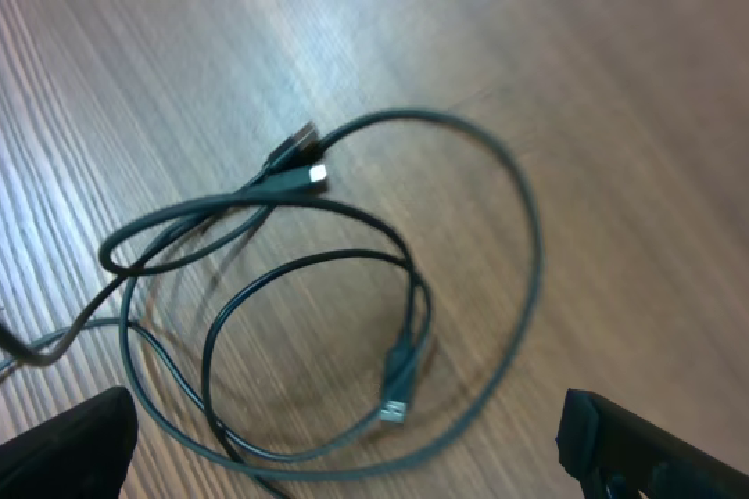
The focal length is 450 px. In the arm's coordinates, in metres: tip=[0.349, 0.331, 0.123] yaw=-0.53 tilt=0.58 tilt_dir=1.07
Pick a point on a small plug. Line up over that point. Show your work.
Small plug: pixel (397, 388)
Going straight down, the gripper lands at: (360, 358)
Error right in the picture ≈ 0.019 m
Error up in the picture ≈ -0.014 m
Picture right, in the arm's axes = (cos(yaw), sin(yaw)) = (cos(-0.53), sin(-0.53)) = (0.863, -0.506)
Picture up, in the arm's axes = (-sin(yaw), cos(yaw)) = (0.506, 0.863)
Move = error right × picture right + error up × picture up = 0.019 × (0.863, -0.506) + (-0.014) × (0.506, 0.863) = (0.009, -0.022) m
Goal = tip + move = (0.349, 0.331) + (0.009, -0.022) = (0.358, 0.309) m
Length of the move = √(0.009² + (-0.022)²) = 0.024 m
Lined up before the move (within 0.02 m)? 0.024 ≥ 0.02, so no
